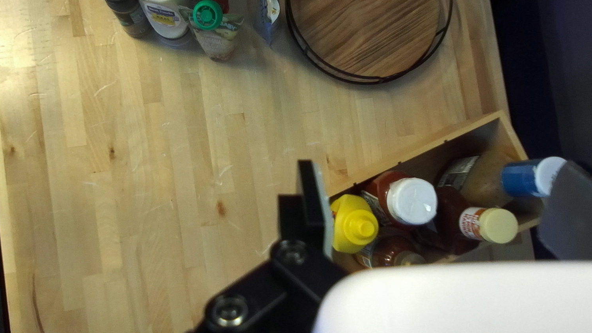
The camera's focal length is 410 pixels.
What's the camera depth reading for the spot at pixel column 198, row 239?
a) 6.3 inches b) 22.9 inches c) 12.0 inches
-> b
Length of the straight line joining the spot at pixel column 467, row 149 and the spot at pixel column 308, row 125?
a) 8.8 inches b) 3.9 inches c) 5.9 inches
-> a
Estimate the distance between the camera and the spot at pixel column 467, row 149.
a) 12.6 inches b) 6.7 inches c) 23.4 inches
-> c
